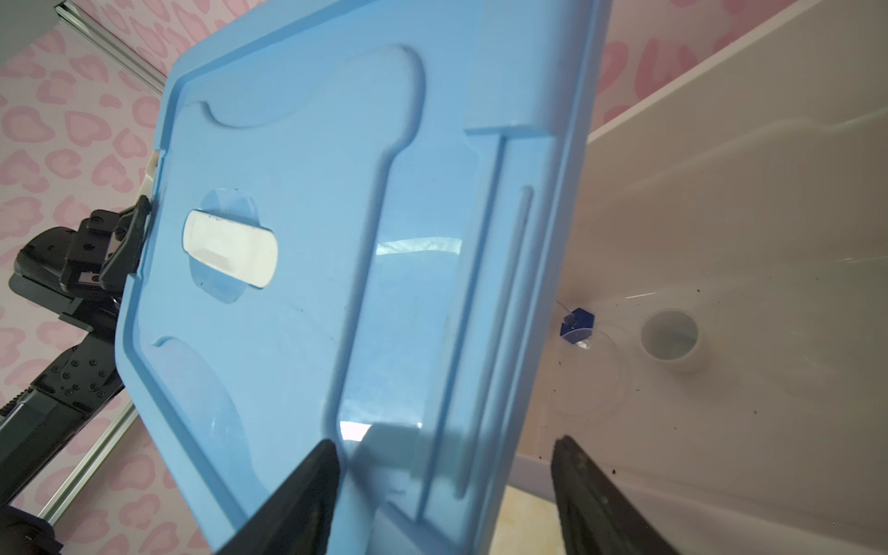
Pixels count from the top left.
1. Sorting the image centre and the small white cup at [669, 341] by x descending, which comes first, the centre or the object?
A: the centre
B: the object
B: the object
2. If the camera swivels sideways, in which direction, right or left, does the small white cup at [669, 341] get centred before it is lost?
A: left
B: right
B: right
